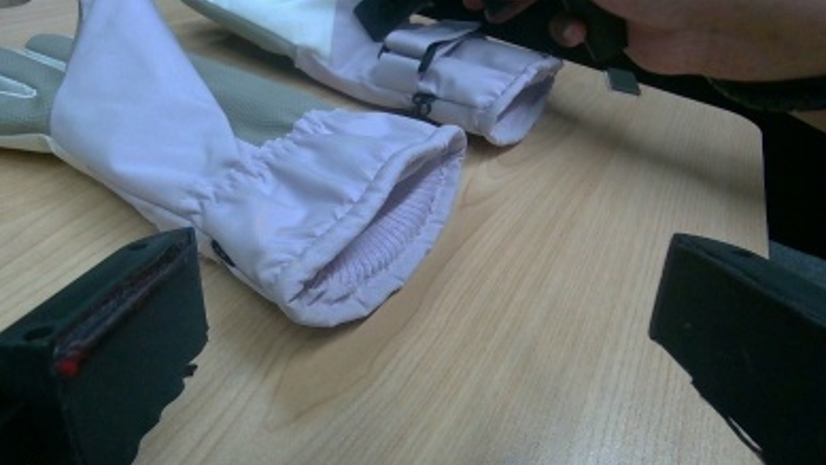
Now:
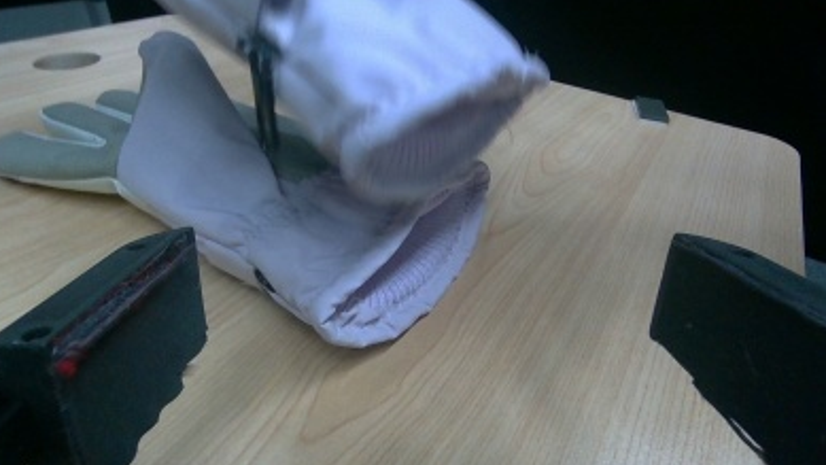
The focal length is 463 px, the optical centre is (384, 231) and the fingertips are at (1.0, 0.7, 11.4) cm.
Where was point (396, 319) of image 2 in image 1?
[367, 295]
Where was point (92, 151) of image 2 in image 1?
[20, 103]
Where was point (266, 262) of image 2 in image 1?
[224, 232]
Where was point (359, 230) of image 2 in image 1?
[328, 198]
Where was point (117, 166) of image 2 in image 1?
[50, 121]
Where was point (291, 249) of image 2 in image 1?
[253, 219]
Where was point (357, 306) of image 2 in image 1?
[326, 282]
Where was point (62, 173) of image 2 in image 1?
out of view
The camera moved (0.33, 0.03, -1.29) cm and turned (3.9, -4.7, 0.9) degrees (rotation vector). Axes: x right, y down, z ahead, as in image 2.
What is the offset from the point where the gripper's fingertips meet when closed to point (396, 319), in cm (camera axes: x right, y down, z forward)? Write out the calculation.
Same point in image 1: (367, 295)
Lens distortion: small, but the shift is too small to rely on once the turn is undone
Estimated depth ≈ 16.7 cm
Right of the camera = (x − centre x) × depth ÷ focal length = (396 − 384) × 16.7 ÷ 463 = 0.4 cm
Down from the camera = (y − centre y) × depth ÷ focal length = (319 − 231) × 16.7 ÷ 463 = 3.2 cm
From the fingertips = (right, down, depth) − fingertips = (0.4, 3.2, 16.7) − (1.0, 0.7, 11.4) = (-0.6, 2.5, 5.3) cm
Between the fingers? no
